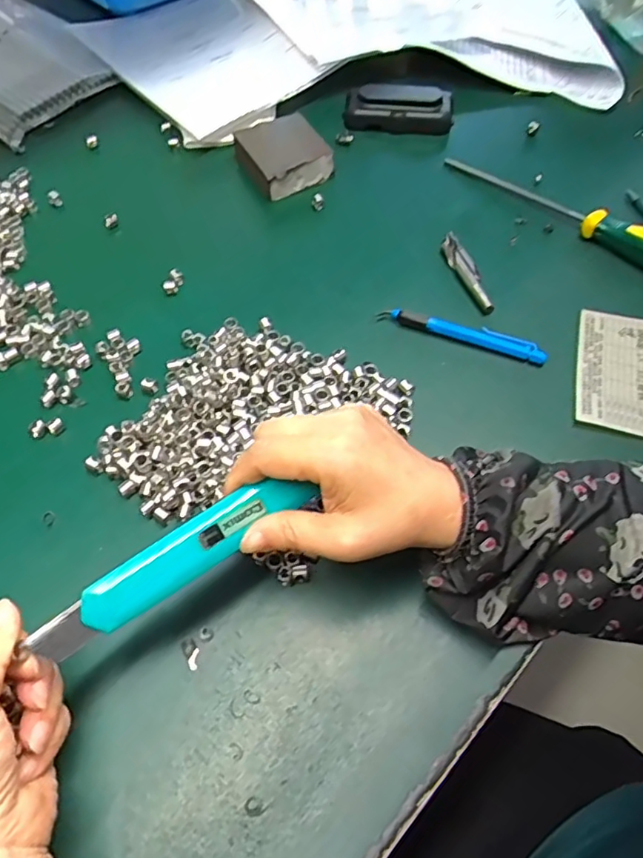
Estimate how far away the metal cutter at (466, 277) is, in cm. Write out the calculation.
Edges: (443, 239), (494, 309)
True size across the line of sight ≈ 6.9 cm
Size in pixels = √((494 − 443)² + (309 − 239)²) = 87 px
Focal length ≈ 570 px
Distance = focal length × true size ÷ size in pixels = 570 × 6.9 ÷ 87 = 45.2 cm
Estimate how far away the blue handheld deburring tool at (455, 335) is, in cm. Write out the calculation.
Edges: (383, 311), (547, 359)
True size across the line of sight ≈ 12.6 cm
Size in pixels = √((547 − 383)² + (359 − 311)²) = 171 px
Distance = focal length × true size ÷ size in pixels = 570 × 12.6 ÷ 171 = 42.0 cm
